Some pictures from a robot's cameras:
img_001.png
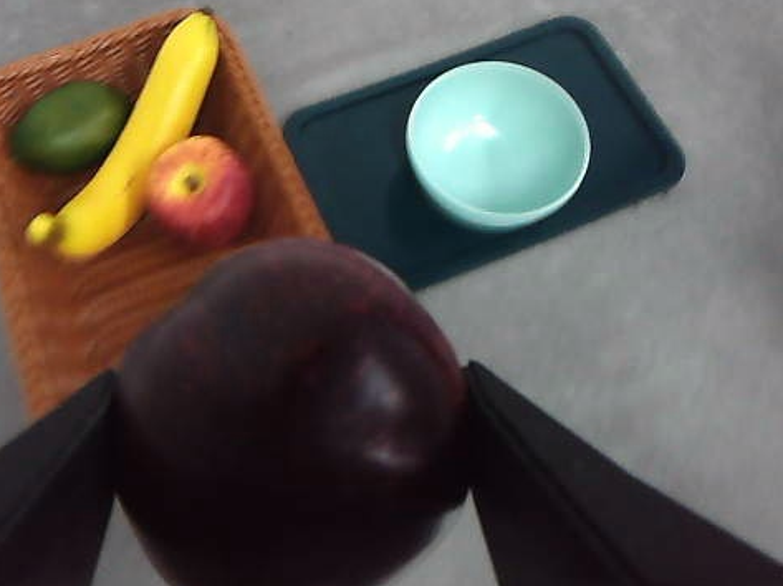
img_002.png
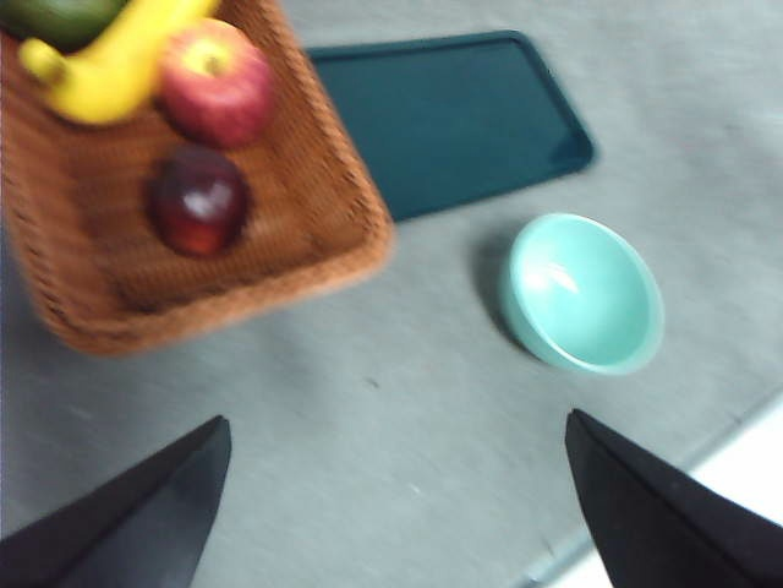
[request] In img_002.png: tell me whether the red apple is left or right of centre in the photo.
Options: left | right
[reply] left
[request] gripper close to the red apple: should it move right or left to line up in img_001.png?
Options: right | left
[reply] left
